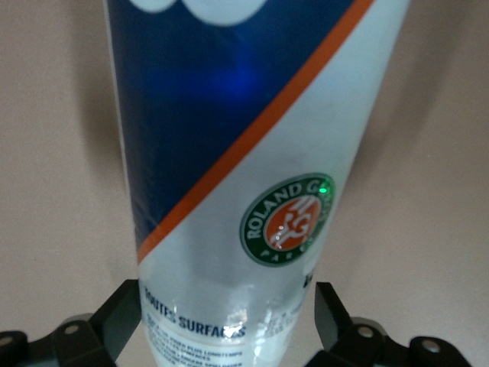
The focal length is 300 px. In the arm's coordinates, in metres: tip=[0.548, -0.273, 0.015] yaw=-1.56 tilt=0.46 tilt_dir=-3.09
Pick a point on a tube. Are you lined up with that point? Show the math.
Tube: pixel (238, 169)
Where the gripper would land: (229, 266)
Gap right in the picture ≈ 0.009 m
Gap up in the picture ≈ 0.108 m
Picture right, in the arm's axes = (cos(yaw), sin(yaw)) = (cos(-1.56), sin(-1.56)) = (0.011, -1.000)
Picture up, in the arm's axes = (-sin(yaw), cos(yaw)) = (1.000, 0.011)
Move = gap right * picture right + gap up * picture up = 0.009 * (0.011, -1.000) + 0.108 * (1.000, 0.011) = (0.108, -0.008) m
Goal = tip + move = (0.548, -0.273) + (0.108, -0.008) = (0.656, -0.281) m
Length of the move = sqrt(0.108^2 + (-0.008)^2) = 0.108 m
Lined up (within 0.02 m)? 0.108 >= 0.02, so no
